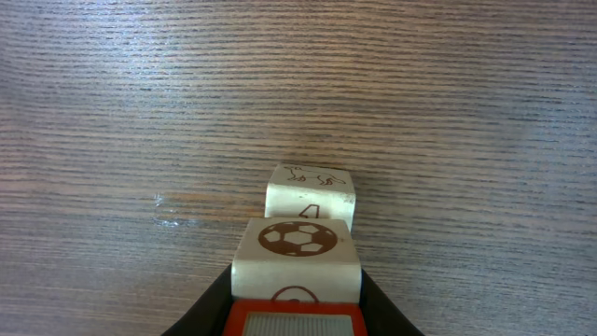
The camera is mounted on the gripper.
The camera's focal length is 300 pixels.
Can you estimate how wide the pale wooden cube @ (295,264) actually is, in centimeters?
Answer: 3.1
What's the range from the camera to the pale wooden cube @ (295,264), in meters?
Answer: 0.073
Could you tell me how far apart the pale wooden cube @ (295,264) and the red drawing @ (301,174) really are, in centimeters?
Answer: 4.8
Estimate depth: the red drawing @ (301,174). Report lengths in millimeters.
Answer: 115
